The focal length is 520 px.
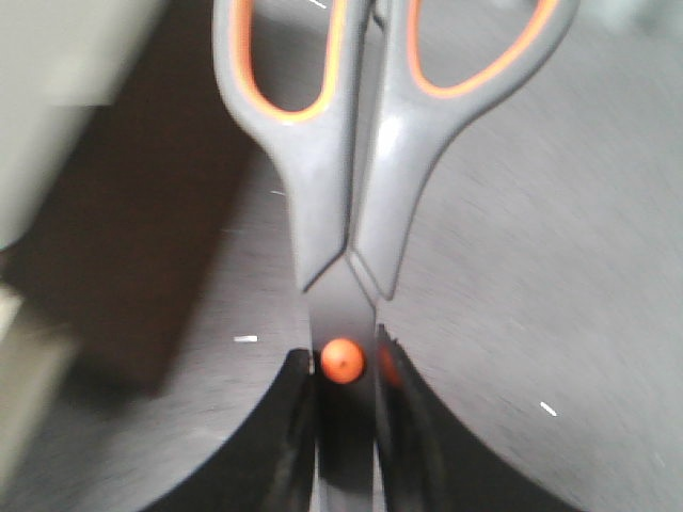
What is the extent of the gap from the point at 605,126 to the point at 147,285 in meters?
0.418

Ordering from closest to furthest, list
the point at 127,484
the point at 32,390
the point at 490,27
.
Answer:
the point at 32,390 < the point at 127,484 < the point at 490,27

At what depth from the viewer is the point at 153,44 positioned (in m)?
0.233

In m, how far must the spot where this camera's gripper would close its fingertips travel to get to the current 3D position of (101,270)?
0.164

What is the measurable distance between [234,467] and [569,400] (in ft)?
1.178

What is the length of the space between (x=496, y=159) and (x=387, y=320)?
18.0 cm

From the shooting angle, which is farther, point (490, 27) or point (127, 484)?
point (490, 27)

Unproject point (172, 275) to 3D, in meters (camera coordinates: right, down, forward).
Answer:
(-0.100, 0.019, 0.318)

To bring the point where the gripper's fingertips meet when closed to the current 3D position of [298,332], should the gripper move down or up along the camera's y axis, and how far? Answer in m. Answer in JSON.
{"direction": "down", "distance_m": 0.033}

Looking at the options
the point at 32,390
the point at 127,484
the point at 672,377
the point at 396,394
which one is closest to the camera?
the point at 396,394

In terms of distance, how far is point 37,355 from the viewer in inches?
9.21

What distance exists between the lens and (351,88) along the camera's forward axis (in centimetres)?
9.1

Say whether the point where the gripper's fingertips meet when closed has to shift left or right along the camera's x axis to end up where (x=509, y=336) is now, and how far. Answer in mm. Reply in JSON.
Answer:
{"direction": "right", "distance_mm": 124}

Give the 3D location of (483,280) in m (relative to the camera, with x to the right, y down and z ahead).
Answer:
(0.113, 0.028, 0.410)

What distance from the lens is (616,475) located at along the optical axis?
352mm

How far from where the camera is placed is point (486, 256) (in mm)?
418

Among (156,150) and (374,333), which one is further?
(156,150)

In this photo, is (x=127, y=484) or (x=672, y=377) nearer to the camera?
(x=127, y=484)

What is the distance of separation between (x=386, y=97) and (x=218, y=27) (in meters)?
0.033

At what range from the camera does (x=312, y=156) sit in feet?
0.305

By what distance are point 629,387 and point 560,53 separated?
0.322 metres

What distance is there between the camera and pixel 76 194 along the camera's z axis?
0.677 feet

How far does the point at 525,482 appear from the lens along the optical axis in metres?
0.065

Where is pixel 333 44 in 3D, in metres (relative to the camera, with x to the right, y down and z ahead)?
(-0.001, -0.034, 0.090)

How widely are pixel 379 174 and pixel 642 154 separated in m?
0.466

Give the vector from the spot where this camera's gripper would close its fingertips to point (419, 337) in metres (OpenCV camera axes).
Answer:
(0.057, 0.037, 0.271)

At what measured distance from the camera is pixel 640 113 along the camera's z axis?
0.490 meters
